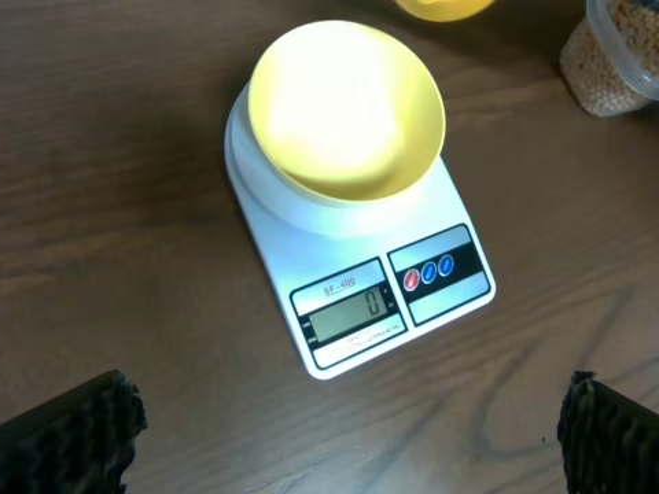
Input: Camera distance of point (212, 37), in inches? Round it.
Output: It's about 14 inches away.
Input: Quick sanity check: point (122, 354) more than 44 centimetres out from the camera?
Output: No.
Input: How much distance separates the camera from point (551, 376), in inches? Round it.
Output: It's roughly 13 inches from the lens.
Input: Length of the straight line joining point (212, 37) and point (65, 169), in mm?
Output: I'd say 146 millimetres.
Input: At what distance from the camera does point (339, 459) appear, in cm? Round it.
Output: 29 centimetres from the camera.
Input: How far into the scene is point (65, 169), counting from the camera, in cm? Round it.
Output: It's 31 centimetres away.
